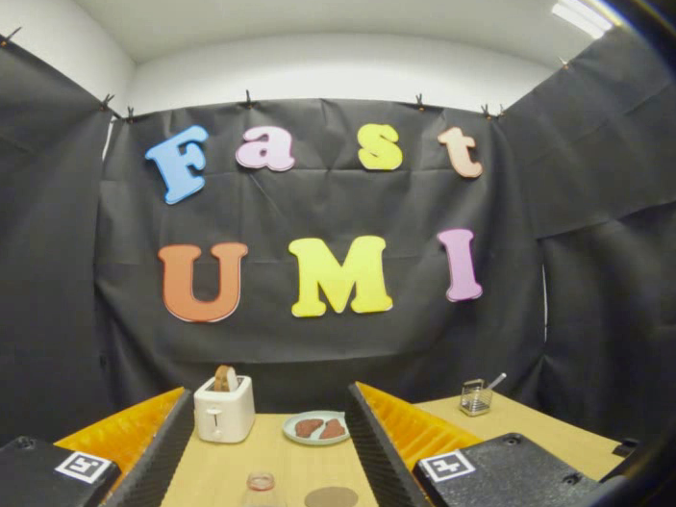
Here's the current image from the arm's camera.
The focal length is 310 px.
How far into the scene is the white toaster at pixel (x=223, y=409), counting from the camera?
[a] 28.0cm
[b] 269.4cm
[c] 126.6cm
[d] 59.5cm
d
From the camera's point of view, is the plate at pixel (x=315, y=428) or the round brown coaster at pixel (x=331, y=499) farther away?
[a] the plate
[b] the round brown coaster
a
Could you check which is nearer to the camera, the spot at pixel (x=96, y=166) or the spot at pixel (x=33, y=143)?
[a] the spot at pixel (x=96, y=166)
[b] the spot at pixel (x=33, y=143)
b
